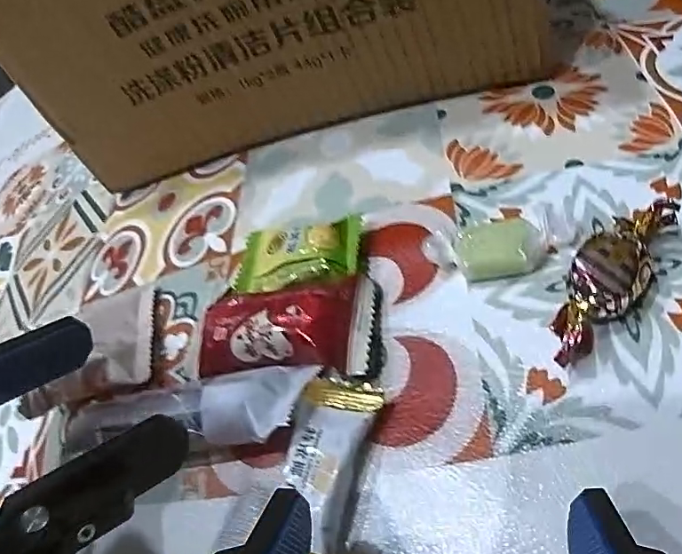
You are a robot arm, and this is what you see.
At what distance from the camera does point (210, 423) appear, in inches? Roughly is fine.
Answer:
6 inches
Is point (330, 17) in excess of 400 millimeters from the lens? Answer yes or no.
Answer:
No
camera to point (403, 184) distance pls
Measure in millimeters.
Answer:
207 millimeters
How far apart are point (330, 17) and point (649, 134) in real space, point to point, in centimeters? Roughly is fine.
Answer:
13 centimeters
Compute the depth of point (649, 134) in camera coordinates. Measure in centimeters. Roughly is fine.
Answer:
18 centimeters
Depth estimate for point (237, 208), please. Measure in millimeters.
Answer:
239 millimeters
